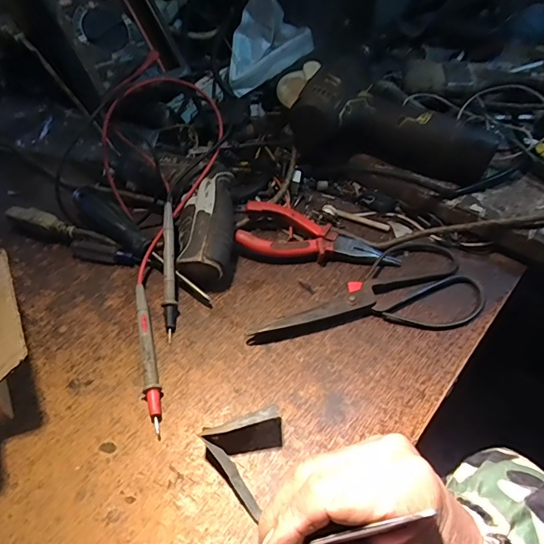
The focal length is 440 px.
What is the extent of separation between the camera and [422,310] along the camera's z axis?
375mm

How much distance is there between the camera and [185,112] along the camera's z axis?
521mm

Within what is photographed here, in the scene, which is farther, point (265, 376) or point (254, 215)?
point (254, 215)

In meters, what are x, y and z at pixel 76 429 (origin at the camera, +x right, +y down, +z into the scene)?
(-0.132, 0.107, 0.299)

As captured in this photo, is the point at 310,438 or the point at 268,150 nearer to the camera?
the point at 310,438

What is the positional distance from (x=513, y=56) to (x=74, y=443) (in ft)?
2.185

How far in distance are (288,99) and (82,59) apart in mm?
226

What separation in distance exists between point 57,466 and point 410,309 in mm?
288

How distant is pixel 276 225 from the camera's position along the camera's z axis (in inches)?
16.99

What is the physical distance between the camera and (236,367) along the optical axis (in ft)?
1.097

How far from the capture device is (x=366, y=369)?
338 millimetres

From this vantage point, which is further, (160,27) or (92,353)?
(160,27)

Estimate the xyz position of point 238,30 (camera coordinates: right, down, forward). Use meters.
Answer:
(-0.043, -0.312, 0.569)

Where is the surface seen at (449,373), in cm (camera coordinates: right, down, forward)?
(13.6, 7.8, 33.8)

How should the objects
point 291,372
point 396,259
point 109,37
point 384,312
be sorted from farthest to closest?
1. point 109,37
2. point 396,259
3. point 384,312
4. point 291,372

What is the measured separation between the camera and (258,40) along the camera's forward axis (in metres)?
0.580

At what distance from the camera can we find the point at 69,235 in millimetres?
398

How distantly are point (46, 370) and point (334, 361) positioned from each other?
0.216 meters

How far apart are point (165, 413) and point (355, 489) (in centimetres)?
15.1

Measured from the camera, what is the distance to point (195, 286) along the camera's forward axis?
0.368 metres

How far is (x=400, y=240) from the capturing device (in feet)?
1.363

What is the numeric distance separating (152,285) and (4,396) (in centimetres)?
13.4

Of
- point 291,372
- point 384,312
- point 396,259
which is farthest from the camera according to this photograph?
point 396,259
